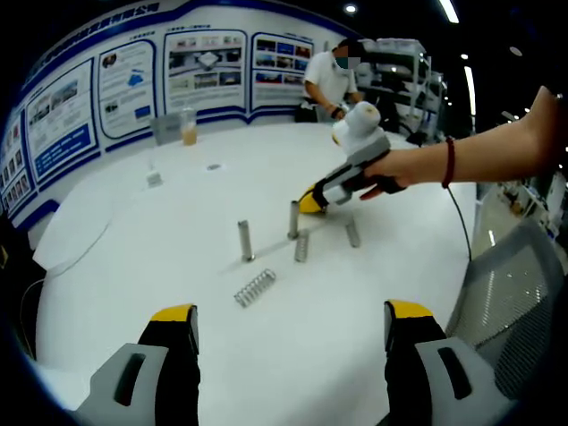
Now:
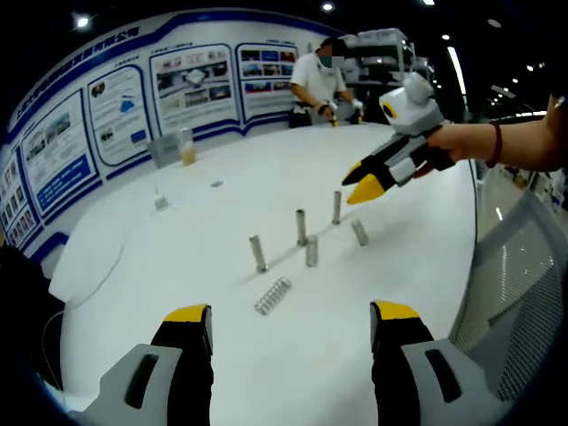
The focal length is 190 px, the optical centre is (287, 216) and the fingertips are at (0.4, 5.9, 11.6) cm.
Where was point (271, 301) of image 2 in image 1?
[253, 293]
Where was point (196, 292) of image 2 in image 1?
[179, 275]
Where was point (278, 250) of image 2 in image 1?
[267, 240]
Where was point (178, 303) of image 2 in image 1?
[161, 293]
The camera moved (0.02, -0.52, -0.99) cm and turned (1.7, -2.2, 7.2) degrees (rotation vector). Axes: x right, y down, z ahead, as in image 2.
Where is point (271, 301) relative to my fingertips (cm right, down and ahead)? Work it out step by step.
Match in image 1: (253, 293)
Lens distortion: small
Corrected for the turn = (253, 293) rotated by (-1.7, 2.2, -7.2) degrees = (270, 302)
Shift in x = 270 - 271 = -1 px, too small to triangulate
Depth ~ 20.7 cm
Right of the camera ~ -1.8 cm
Down from the camera ~ 10.0 cm
From the fingertips = (right, down, depth) - fingertips = (-1.8, 10.0, 20.7) - (0.4, 5.9, 11.6) = (-2.2, 4.1, 9.1) cm
Between the fingers? no
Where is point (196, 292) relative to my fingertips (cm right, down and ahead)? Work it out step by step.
Match in image 1: (179, 275)
Lens distortion: too large to triangulate
Depth ~ 22.4 cm
Right of the camera ~ -12.4 cm
Down from the camera ~ 10.3 cm
From the fingertips = (right, down, depth) - fingertips = (-12.4, 10.3, 22.4) - (0.4, 5.9, 11.6) = (-12.8, 4.4, 10.8) cm
Between the fingers? no
